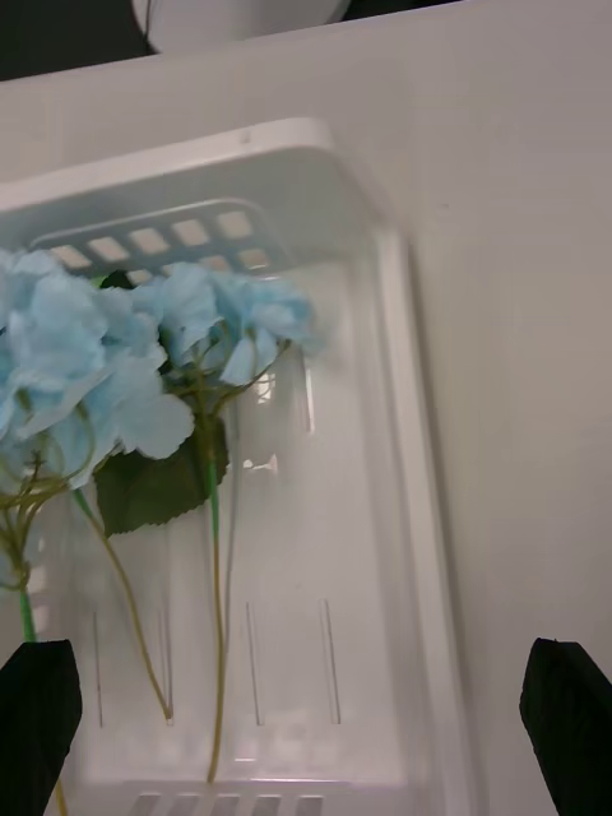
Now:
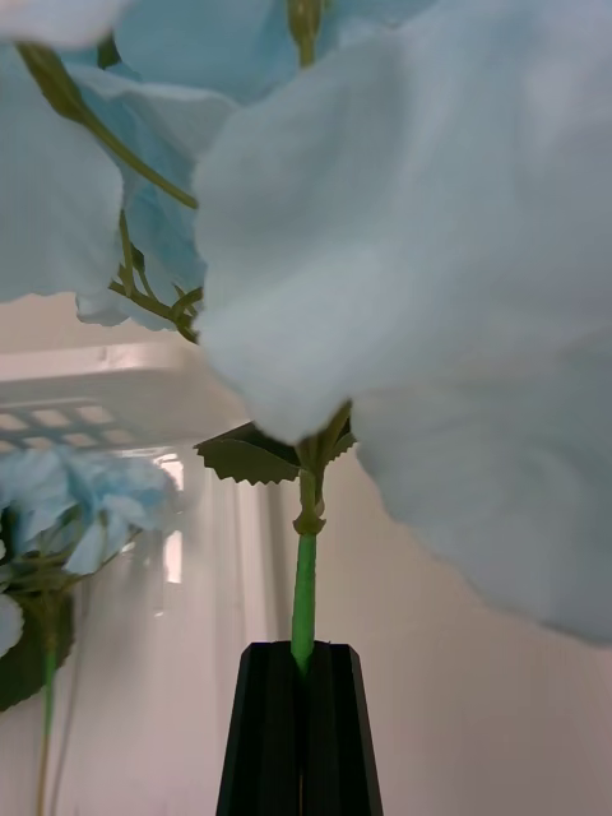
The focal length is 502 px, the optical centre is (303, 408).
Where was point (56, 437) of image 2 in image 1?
[195, 261]
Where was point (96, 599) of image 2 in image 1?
[246, 423]
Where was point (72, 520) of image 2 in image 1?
[220, 341]
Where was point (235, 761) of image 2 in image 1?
on the gripper
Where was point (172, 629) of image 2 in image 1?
[322, 449]
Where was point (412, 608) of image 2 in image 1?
[578, 428]
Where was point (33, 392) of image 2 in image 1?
[176, 192]
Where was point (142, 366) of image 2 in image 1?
[287, 145]
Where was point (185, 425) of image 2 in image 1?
[325, 236]
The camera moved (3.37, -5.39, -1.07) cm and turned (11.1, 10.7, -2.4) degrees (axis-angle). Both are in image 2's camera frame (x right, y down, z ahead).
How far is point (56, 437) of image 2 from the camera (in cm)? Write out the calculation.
Match in image 1: (195, 261)
Lens distortion: small
Without the rotation = (195, 261) rotated by (-11.1, -10.7, 2.4) degrees = (102, 351)
Disparity in y = 351 - 437 = -86 px
Pixels from centre = 351 - 408 = -57 px
Depth = (focal length * move down - pixels from centre * move ahead) / disparity = (502 * (-5.39) - (-57) * (-1.07)) / (-86) = (-2705.78 - 60.99) / (-86) = -2766.77 / (-86) = 32.2 cm
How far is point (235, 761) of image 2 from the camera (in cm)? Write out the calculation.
Match in image 1: it moves with the camera, so can't triangulate
Depth ~ 7.5 cm
